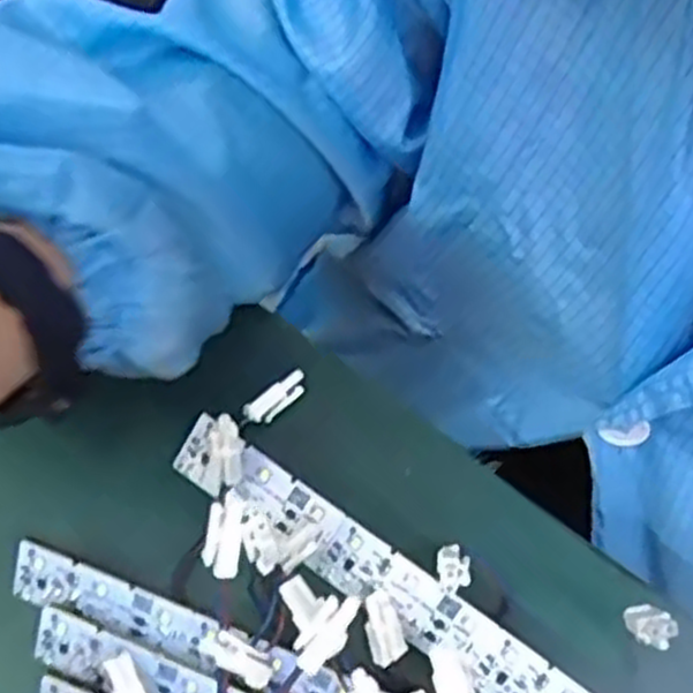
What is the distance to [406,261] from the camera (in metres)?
0.43

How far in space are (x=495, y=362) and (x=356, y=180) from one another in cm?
11.0

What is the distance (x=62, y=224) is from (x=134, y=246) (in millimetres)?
21

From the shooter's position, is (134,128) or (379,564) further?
(379,564)

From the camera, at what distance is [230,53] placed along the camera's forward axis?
0.35 metres

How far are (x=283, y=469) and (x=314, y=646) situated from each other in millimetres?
81

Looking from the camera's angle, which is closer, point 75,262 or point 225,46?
point 75,262

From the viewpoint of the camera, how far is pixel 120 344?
0.29 m

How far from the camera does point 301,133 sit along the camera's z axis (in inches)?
14.34

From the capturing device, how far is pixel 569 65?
0.33 m

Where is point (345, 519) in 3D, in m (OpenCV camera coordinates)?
(0.000, 0.060, 0.312)

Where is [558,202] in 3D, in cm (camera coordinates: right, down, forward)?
(8.1, -5.4, 35.3)

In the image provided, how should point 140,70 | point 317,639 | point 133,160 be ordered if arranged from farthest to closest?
1. point 140,70
2. point 133,160
3. point 317,639

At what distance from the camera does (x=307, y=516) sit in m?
0.32

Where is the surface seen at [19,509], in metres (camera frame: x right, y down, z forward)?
(-0.121, 0.060, 0.330)

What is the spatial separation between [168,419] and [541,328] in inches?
6.30

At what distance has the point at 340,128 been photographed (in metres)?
0.37

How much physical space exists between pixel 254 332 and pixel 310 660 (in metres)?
0.14

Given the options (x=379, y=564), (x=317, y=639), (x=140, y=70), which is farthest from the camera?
(x=140, y=70)

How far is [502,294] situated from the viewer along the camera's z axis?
395mm

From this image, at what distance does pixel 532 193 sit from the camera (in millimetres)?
355

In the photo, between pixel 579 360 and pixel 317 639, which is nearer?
pixel 317 639

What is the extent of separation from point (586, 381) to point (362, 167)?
0.423 ft
